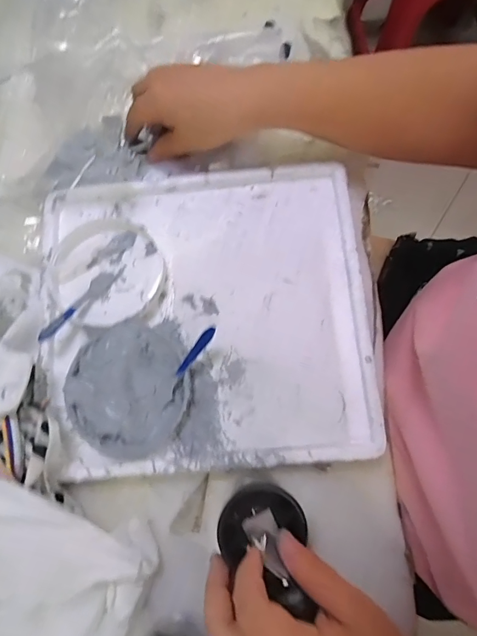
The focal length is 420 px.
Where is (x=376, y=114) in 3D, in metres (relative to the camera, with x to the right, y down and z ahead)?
(0.116, -0.170, 0.351)

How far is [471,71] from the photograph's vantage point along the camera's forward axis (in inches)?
12.91

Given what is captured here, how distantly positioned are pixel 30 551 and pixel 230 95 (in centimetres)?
37.7

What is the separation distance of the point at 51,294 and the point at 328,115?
0.921 feet

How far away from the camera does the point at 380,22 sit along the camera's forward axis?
1244mm

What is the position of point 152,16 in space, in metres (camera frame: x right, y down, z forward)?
(-0.090, -0.316, 0.440)

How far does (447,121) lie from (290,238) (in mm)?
158

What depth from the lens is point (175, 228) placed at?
14.93 inches

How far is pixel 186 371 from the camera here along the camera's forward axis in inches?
12.95

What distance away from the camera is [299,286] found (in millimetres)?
362

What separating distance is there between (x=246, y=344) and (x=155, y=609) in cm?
21.0

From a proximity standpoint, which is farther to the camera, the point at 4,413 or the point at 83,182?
the point at 83,182

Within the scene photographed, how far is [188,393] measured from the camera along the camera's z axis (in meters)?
0.327

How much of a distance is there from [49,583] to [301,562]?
0.176m

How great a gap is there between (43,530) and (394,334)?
12.61 inches

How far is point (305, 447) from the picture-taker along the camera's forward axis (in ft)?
1.053

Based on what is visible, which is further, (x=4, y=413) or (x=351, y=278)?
(x=351, y=278)

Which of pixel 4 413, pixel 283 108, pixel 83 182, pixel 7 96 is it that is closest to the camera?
pixel 4 413

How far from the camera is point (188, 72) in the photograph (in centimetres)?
34.9

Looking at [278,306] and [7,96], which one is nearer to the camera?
[278,306]

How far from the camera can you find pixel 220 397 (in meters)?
0.339

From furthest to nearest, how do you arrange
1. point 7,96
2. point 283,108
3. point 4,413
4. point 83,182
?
point 7,96 > point 83,182 > point 283,108 > point 4,413

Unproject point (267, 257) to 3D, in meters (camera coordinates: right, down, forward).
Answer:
(0.026, -0.053, 0.367)
